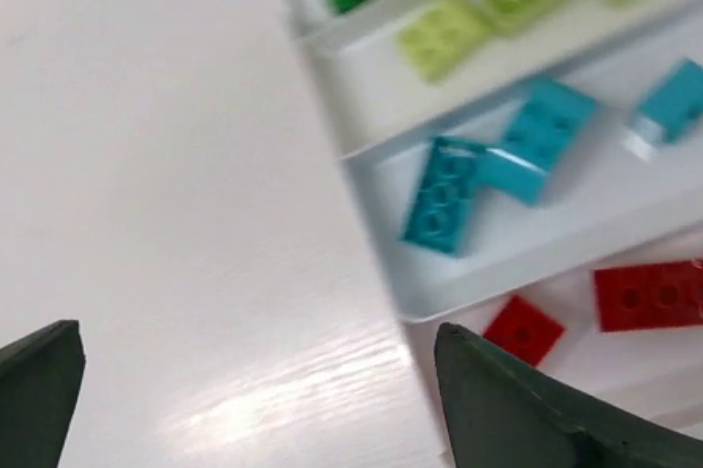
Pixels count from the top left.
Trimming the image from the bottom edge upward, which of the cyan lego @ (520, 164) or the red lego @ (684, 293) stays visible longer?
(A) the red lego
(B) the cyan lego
B
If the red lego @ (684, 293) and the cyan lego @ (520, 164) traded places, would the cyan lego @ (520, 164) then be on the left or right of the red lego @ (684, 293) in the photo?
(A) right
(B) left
A
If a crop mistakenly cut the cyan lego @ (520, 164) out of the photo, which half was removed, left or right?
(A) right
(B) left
A
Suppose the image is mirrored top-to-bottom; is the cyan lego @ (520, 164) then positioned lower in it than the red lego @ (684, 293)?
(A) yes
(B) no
A
